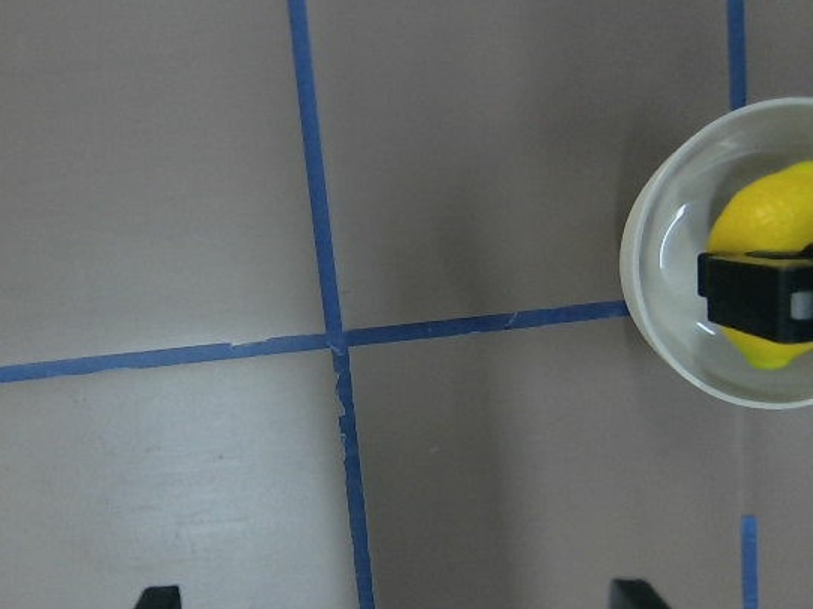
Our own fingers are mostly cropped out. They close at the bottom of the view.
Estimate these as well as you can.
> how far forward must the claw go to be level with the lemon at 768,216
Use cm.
18.4 cm
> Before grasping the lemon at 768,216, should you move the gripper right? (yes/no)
yes
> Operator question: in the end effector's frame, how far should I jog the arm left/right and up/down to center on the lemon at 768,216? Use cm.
right: 19.2 cm and up: 10.0 cm
